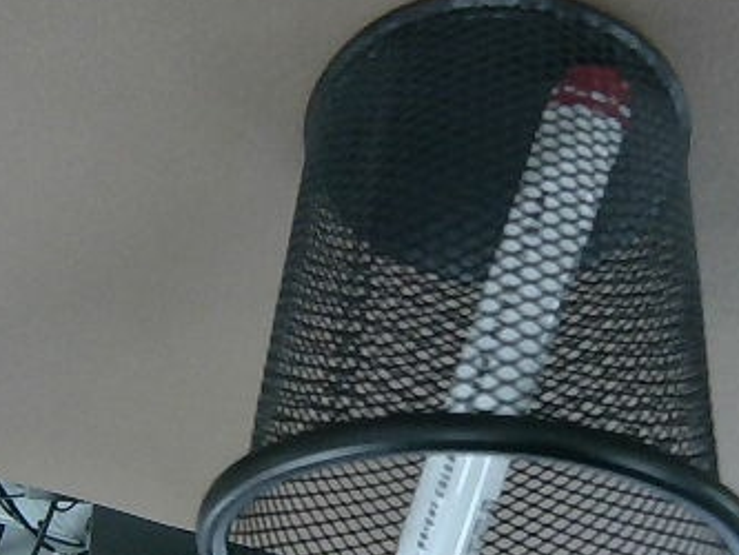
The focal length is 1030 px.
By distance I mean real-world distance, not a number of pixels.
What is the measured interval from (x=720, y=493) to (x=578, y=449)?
0.03 m

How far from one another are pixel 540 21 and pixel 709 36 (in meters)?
0.05

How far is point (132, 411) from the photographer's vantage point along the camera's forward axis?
0.37m

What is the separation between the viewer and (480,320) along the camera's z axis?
17.5 centimetres

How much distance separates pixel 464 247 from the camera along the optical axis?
0.609 feet

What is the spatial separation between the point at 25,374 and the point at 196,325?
7.1 cm

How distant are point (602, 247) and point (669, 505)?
0.157 feet

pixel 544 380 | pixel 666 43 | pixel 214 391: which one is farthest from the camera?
pixel 214 391

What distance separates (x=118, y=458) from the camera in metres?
0.39

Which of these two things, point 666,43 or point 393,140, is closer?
point 393,140

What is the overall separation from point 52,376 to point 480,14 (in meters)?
0.21

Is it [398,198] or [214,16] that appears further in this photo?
[214,16]

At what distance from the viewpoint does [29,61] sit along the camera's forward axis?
10.50 inches

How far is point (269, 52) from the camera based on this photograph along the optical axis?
25.8 cm

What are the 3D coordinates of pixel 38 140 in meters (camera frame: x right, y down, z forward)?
(-0.090, -0.037, 0.286)

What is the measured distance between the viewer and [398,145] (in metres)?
0.21

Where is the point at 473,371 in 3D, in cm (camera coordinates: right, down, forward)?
(1.7, 1.6, 16.9)

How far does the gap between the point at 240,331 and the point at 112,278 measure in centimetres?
4.4

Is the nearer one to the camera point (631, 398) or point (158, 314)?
point (631, 398)

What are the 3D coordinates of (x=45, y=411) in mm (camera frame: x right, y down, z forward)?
(-118, 49, 377)

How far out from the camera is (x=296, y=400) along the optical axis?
17.8 centimetres

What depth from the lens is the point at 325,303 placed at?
0.622 feet

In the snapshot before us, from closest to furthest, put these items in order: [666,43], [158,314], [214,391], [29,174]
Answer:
1. [666,43]
2. [29,174]
3. [158,314]
4. [214,391]
